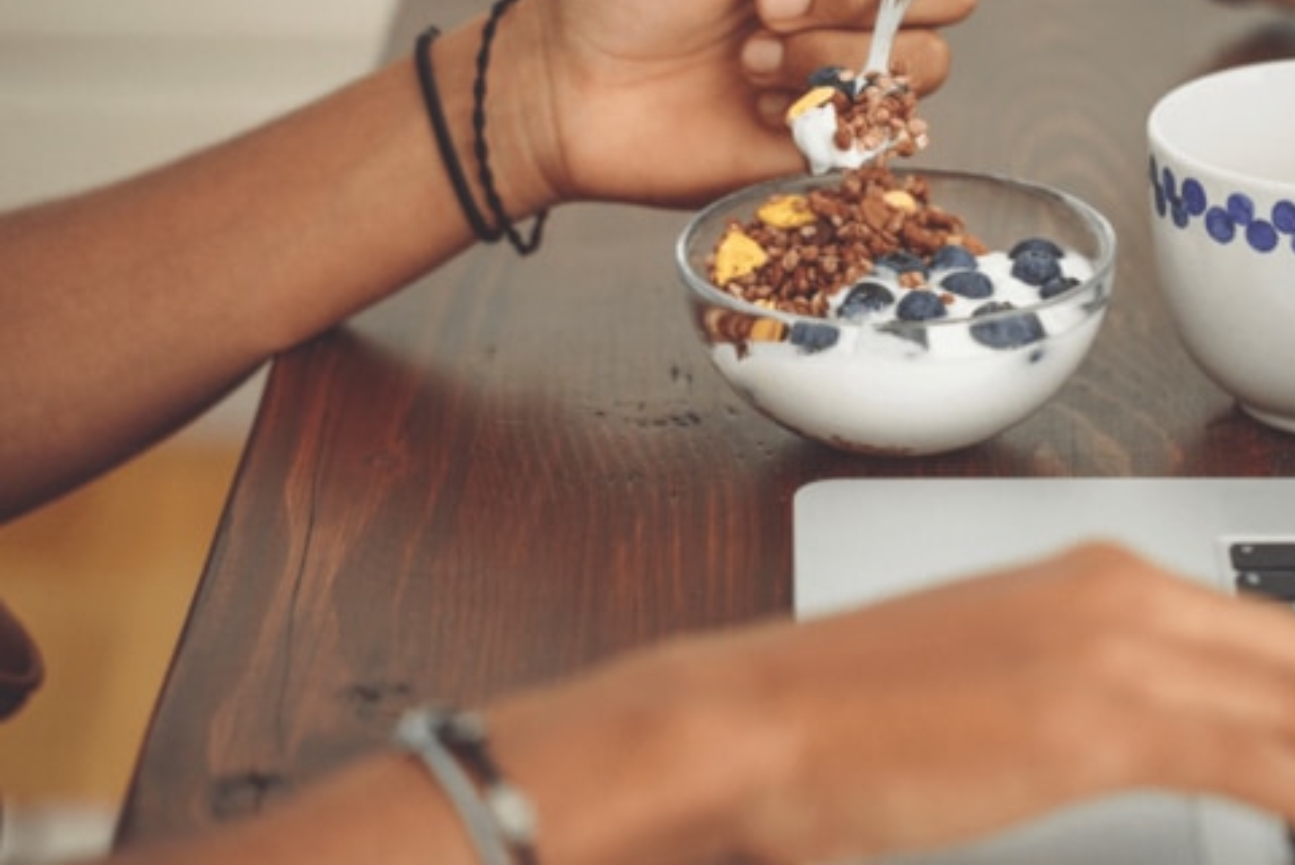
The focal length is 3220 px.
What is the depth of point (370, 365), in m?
0.884
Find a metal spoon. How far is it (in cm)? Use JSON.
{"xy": [892, 9], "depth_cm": 91.2}
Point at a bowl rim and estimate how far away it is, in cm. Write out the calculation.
Position in the image: (924, 173)
Edge pixels: (677, 249), (1113, 249)
Apparent size = 1113 − 677 = 436 px
Real size ≈ 11.1 cm
Depth = focal length × real size / apparent size = 3220 × 11.1 / 436 = 82.0 cm
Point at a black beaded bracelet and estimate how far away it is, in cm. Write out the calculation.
Position in the image: (483, 133)
Edge pixels: (494, 4), (520, 254)
Apparent size = √((520 − 494)² + (254 − 4)²) = 251 px
Real size ≈ 7.2 cm
Depth = focal length × real size / apparent size = 3220 × 7.2 / 251 = 92.4 cm
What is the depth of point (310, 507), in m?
0.809
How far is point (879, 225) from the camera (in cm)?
81.9
